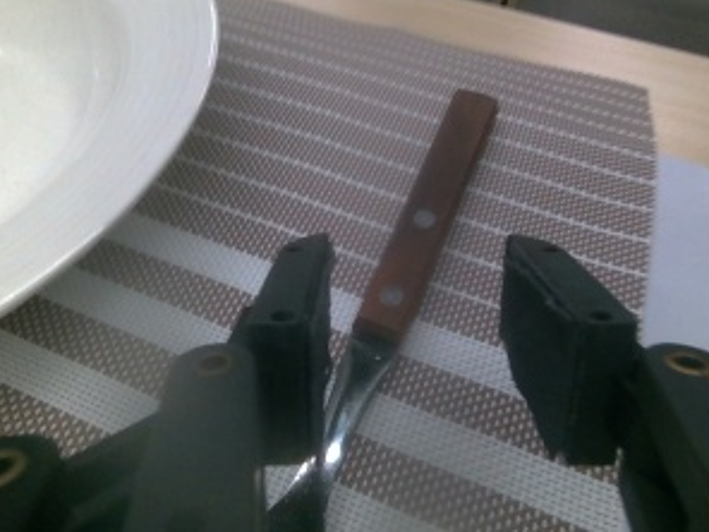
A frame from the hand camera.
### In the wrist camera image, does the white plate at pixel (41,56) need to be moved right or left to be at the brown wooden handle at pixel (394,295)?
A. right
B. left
A. right

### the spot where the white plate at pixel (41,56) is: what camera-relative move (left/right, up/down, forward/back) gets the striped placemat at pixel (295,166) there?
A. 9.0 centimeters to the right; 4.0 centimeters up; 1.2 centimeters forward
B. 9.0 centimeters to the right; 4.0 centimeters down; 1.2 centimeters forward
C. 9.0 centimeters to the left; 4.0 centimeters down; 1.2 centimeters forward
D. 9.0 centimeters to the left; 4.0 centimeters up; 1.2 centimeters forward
D. 9.0 centimeters to the left; 4.0 centimeters up; 1.2 centimeters forward

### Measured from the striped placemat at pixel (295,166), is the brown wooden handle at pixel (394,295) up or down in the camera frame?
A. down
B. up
A. down

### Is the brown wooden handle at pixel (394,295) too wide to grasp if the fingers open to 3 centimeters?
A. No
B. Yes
A. No

